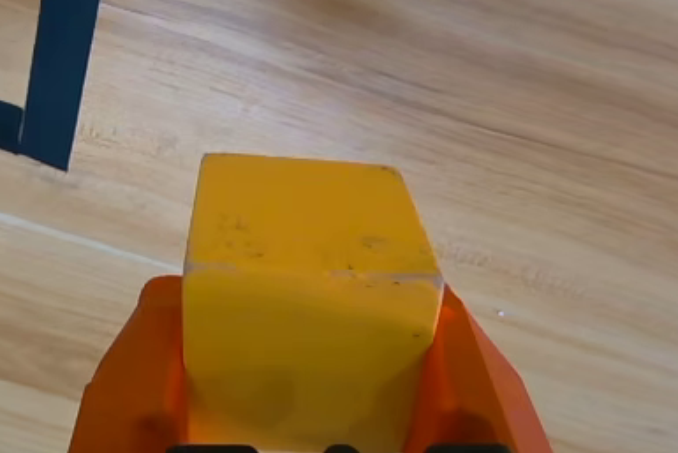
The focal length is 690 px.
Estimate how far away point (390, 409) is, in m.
0.129
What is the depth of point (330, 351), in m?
0.122
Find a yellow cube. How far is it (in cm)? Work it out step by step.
Pixel: (312, 286)
Edges: (184, 297), (437, 314)
Span in pixels = √((437 - 184)² + (314 - 297)²) = 254 px
Physical span ≈ 4.3 cm
Depth = focal length × physical span / span in pixels = 690 × 4.3 / 254 = 11.7 cm
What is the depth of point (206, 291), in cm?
11.5
